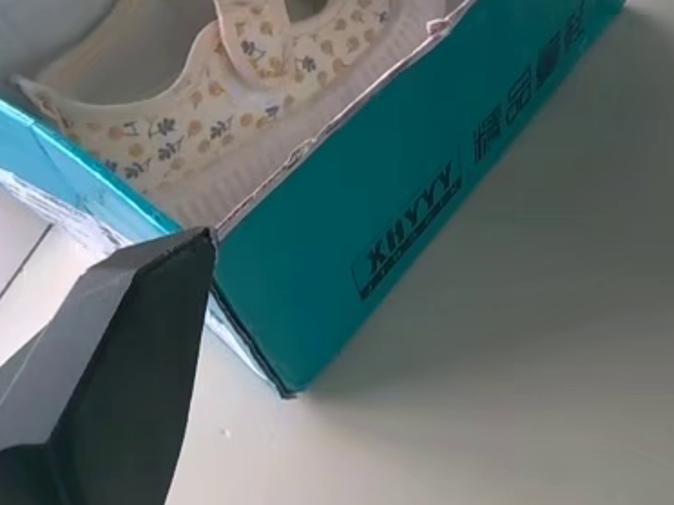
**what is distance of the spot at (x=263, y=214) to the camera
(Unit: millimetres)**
About 160 millimetres.

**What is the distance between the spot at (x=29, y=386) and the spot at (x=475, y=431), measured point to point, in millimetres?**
163 millimetres or so.

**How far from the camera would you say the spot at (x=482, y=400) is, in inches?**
Roughly 8.5 inches.

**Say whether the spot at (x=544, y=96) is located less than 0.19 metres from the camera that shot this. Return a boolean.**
false

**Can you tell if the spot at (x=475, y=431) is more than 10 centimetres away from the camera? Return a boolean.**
true

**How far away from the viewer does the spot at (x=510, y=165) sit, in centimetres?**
25.8 centimetres.

